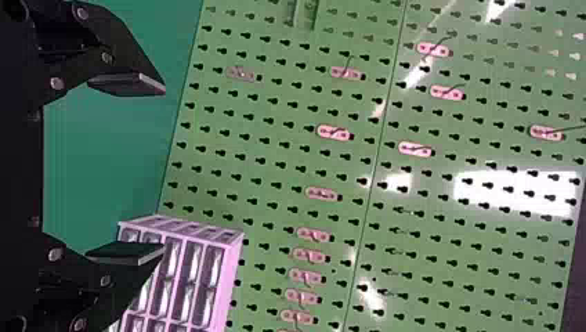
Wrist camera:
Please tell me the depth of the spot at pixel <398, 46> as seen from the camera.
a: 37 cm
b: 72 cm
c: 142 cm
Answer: b
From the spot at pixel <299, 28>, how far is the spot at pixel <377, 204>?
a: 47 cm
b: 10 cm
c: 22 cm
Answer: a
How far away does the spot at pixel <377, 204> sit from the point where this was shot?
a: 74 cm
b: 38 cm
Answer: a
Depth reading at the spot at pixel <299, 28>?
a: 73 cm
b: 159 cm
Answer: a
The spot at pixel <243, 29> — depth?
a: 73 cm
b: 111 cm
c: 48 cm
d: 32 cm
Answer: a
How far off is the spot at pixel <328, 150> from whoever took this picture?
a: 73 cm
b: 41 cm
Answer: a
